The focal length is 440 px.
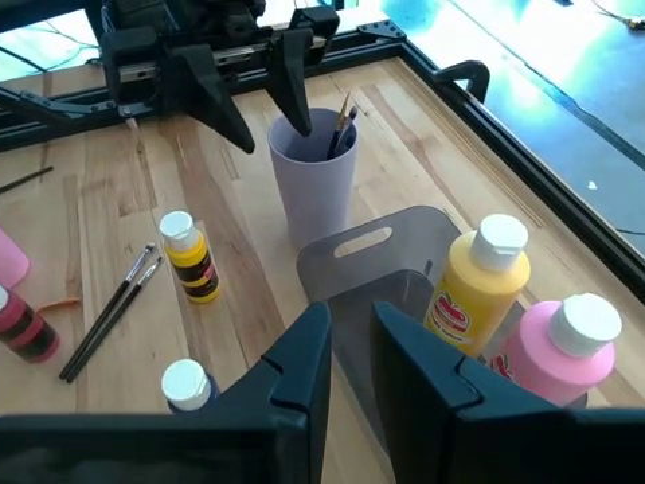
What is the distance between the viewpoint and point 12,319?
0.329m

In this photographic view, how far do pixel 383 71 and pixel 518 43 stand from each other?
83.61 inches

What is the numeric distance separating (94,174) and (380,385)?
531 millimetres

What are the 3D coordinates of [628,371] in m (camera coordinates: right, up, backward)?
(0.256, -0.109, -0.367)

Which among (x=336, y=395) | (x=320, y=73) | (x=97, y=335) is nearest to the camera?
(x=336, y=395)

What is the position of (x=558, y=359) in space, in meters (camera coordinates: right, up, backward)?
(0.121, -0.060, -0.225)

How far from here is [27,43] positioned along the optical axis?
0.724m

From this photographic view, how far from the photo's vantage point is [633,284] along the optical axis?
1.353 ft

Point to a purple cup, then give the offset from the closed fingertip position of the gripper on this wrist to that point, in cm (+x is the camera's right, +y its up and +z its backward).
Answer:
(315, 170), offset (-1.4, 7.5, -23.4)

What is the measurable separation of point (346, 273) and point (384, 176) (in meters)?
0.168

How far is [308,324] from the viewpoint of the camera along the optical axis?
88 mm

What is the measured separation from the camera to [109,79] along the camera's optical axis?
29.5 centimetres

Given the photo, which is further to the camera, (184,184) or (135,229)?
(184,184)

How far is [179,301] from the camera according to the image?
0.412 metres

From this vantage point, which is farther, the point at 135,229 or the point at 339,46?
the point at 339,46

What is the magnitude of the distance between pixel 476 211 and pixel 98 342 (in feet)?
1.314

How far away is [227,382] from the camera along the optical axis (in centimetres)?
36.4

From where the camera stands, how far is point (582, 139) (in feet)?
6.136
